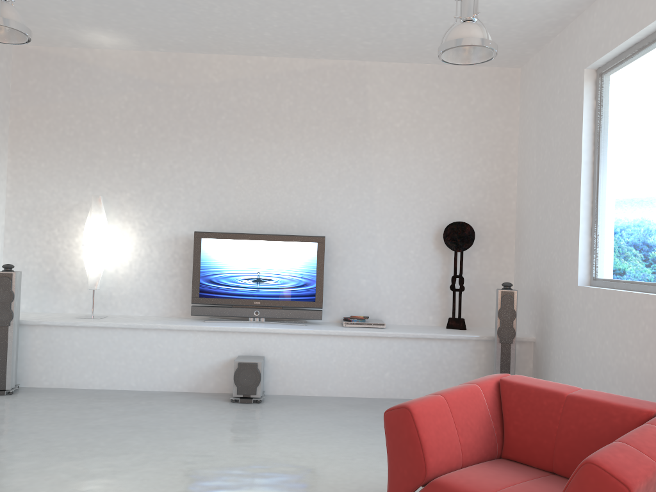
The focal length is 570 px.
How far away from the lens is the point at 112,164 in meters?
6.10

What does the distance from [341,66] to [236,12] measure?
1486 millimetres

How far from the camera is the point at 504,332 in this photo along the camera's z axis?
523 centimetres

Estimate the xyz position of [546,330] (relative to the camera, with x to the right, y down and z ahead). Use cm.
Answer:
(203, 79, 528)

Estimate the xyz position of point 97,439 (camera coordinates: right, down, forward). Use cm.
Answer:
(-165, 138, 406)

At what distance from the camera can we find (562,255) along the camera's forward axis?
500cm

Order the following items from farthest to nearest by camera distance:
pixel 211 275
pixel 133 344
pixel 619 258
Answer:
pixel 211 275, pixel 133 344, pixel 619 258

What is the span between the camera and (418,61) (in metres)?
6.15

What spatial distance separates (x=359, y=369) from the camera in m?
5.54

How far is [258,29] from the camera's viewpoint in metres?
5.41

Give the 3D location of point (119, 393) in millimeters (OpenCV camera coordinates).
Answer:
(-1960, 1388, 5340)

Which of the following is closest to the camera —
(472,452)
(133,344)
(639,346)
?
(472,452)

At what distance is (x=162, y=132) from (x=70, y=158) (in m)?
1.02

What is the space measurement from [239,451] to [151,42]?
13.8 ft

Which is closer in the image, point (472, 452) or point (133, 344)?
point (472, 452)

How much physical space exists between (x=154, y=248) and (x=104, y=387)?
1.51 meters

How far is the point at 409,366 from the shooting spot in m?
5.55

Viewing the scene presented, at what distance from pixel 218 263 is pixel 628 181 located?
12.5 feet

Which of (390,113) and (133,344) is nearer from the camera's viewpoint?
(133,344)

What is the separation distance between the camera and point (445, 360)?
18.2ft

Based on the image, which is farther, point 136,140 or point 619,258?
point 136,140

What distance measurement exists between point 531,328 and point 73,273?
188 inches

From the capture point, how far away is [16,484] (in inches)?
128
